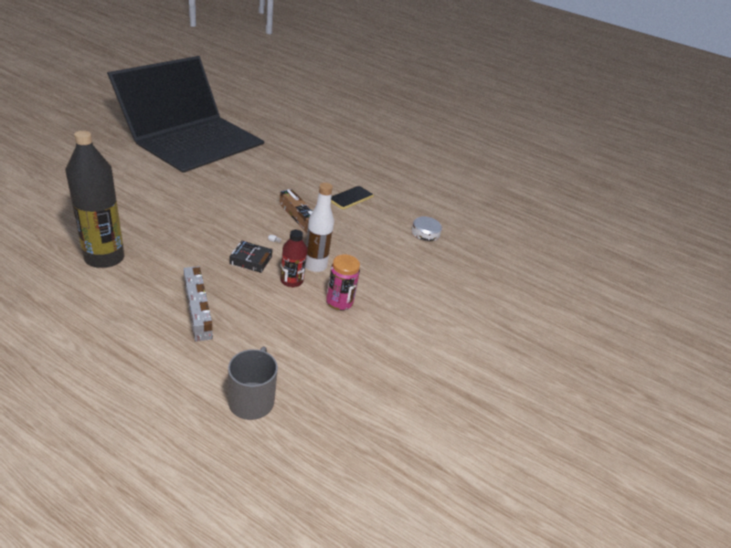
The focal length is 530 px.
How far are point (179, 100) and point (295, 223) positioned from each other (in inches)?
26.86

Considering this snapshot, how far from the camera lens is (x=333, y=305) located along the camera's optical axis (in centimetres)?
124.0

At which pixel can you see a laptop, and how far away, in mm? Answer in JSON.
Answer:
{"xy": [177, 114], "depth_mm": 1792}

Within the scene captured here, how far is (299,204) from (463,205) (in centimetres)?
55.8

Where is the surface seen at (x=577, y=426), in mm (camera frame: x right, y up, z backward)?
(434, -314, -1098)

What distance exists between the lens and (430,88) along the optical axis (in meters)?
2.56

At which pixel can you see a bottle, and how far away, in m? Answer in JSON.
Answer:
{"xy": [320, 231], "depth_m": 1.272}

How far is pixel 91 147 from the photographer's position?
3.563 feet

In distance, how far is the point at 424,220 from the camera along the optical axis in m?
1.55

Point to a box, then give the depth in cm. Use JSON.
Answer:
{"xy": [250, 257], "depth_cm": 130.9}

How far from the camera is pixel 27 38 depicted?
7.282 ft

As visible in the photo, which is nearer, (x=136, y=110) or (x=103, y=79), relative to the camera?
(x=136, y=110)

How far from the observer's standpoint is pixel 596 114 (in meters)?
2.66

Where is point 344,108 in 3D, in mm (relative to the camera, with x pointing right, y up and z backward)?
(-84, 681, -2198)

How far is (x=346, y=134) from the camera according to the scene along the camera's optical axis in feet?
6.57

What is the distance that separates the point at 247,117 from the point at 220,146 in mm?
285

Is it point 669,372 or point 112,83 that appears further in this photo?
point 112,83

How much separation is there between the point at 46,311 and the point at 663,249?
1.74 m

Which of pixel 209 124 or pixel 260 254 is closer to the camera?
pixel 260 254

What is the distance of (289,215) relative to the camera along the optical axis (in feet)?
5.01
